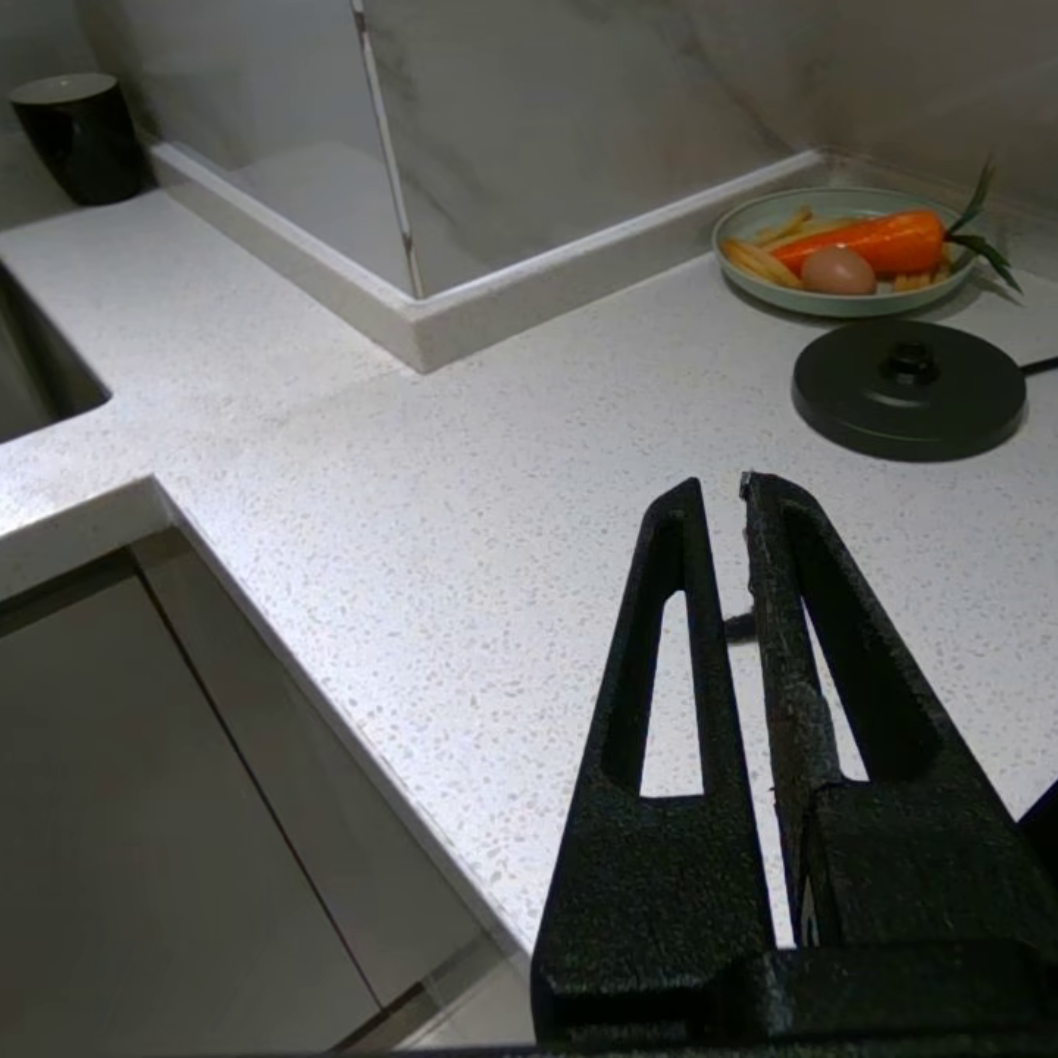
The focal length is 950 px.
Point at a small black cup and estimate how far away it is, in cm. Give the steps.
Location: (75, 119)
Edge pixels: (40, 154), (131, 121)
Size in the image = √((131 - 40)² + (154 - 121)²) = 97 px
Real size ≈ 8.1 cm
Distance from the camera = focal length · real size / size in the image = 950 · 8.1 / 97 = 79.3 cm
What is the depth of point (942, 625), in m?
0.429
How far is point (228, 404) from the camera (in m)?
0.589
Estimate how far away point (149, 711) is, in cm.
62.8
